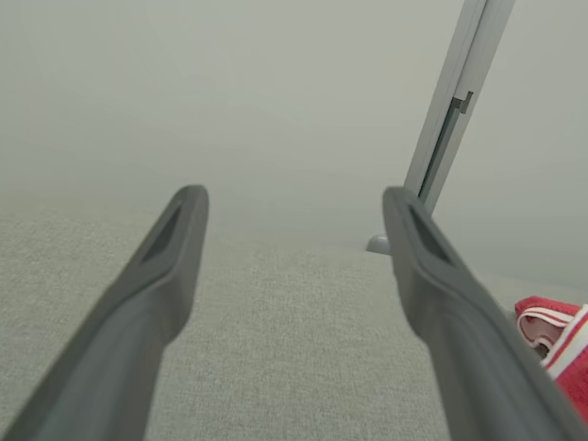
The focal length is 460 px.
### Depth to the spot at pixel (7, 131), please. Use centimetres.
The spot at pixel (7, 131) sits about 69.4 centimetres away.

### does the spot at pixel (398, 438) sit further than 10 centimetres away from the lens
yes

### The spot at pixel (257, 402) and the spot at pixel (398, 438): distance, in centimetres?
Estimated: 8.3 centimetres.

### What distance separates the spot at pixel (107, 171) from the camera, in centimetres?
The depth is 72.3 centimetres.

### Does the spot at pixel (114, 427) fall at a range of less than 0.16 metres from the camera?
yes

